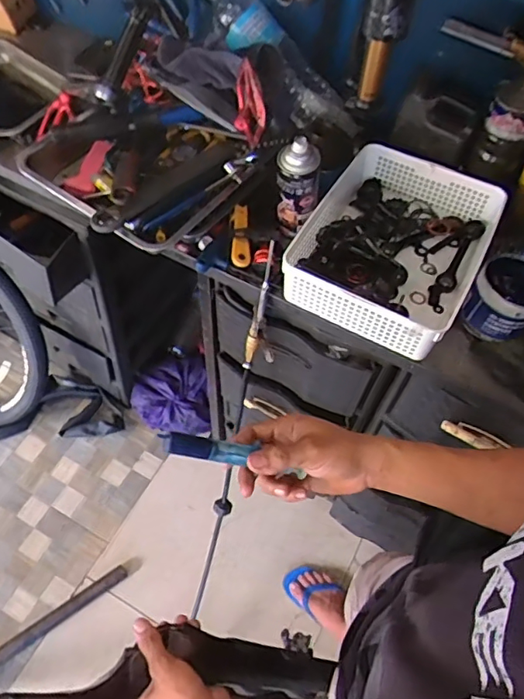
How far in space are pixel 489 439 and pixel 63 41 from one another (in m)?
1.222

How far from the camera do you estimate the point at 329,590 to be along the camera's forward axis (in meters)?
1.371

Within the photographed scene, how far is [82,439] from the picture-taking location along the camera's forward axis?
5.159 feet

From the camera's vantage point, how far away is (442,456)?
52.5 centimetres

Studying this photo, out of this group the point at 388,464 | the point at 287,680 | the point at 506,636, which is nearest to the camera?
the point at 506,636

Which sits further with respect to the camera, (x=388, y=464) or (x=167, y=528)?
(x=167, y=528)

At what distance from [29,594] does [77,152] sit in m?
1.132

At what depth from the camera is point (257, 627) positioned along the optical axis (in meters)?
1.369

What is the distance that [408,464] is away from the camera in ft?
1.734

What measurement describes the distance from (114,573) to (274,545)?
42.5 cm

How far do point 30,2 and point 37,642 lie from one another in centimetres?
148.2

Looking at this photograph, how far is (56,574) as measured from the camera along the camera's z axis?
4.627 ft

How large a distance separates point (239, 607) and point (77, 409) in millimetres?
746

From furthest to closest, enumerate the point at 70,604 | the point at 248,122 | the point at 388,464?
1. the point at 70,604
2. the point at 248,122
3. the point at 388,464

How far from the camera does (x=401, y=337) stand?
723 millimetres

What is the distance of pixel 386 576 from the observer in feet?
2.295

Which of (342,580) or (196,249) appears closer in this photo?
(196,249)

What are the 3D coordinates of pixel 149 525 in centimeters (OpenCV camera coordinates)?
(-31.8, 49.6, 150.5)

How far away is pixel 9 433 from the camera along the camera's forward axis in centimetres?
157.5

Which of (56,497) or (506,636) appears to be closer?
(506,636)

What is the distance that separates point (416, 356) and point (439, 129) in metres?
0.385

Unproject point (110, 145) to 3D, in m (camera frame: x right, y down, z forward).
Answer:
(-0.246, -0.331, 0.865)

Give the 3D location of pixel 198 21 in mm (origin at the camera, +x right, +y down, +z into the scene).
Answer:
(-114, -591, 960)
